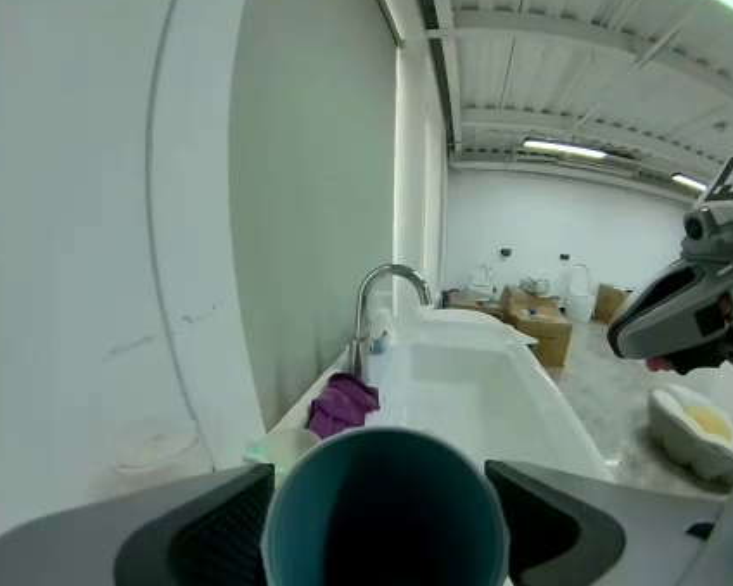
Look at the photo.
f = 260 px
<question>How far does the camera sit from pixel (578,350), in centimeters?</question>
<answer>About 249.9 cm.</answer>
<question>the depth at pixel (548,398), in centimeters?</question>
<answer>About 43.4 cm from the camera.</answer>
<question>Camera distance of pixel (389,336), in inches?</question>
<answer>Estimated at 27.5 in.</answer>
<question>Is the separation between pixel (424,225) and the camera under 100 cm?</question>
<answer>No</answer>
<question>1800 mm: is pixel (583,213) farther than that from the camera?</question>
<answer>Yes</answer>
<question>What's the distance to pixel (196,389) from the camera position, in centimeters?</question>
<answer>22.5 cm or so.</answer>
